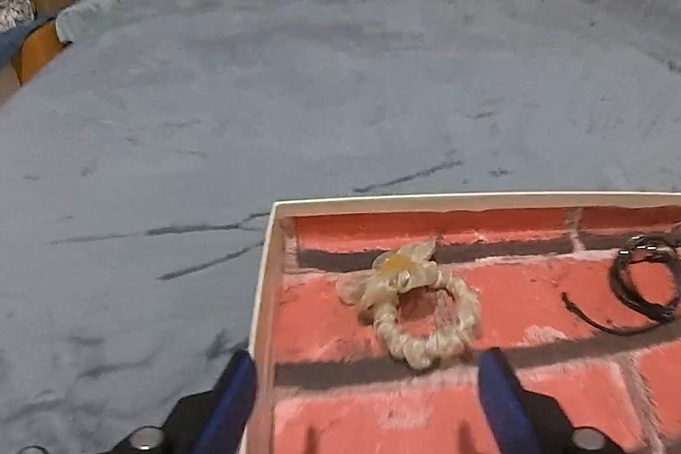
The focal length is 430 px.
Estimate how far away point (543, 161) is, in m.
0.350
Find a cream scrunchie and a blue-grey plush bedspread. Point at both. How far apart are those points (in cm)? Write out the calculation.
Cream scrunchie: pixel (407, 269), depth ≈ 23.8 cm
Blue-grey plush bedspread: pixel (69, 282), depth ≈ 26.2 cm
Offset in the image plane ≈ 24.5 cm
Depth offset = 26.2 − 23.8 = 2.4 cm
Total distance = √(offset in the image plane² + depth offset²) = √(24.5² + 2.4²) = 24.6 cm
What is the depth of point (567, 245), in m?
0.281
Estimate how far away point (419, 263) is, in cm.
24.1
